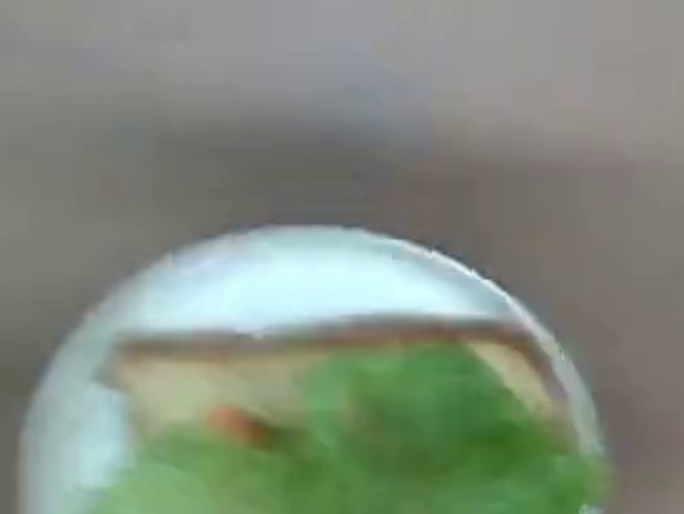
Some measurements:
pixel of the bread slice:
(305, 375)
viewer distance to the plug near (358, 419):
Plug not visible
